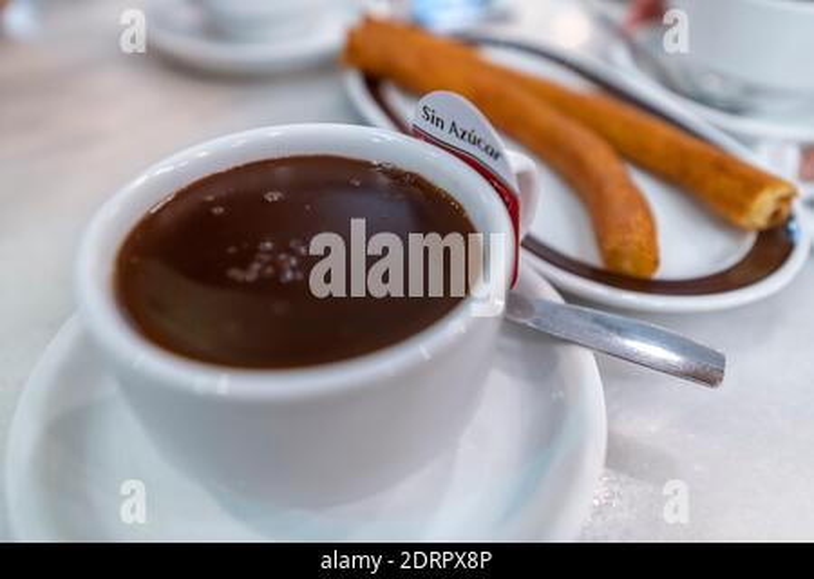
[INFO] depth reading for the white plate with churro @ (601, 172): 39.0 cm
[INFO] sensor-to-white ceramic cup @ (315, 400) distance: 25.5 cm
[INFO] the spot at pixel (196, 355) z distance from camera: 26.6 cm
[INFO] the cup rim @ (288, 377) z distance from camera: 25.6 cm
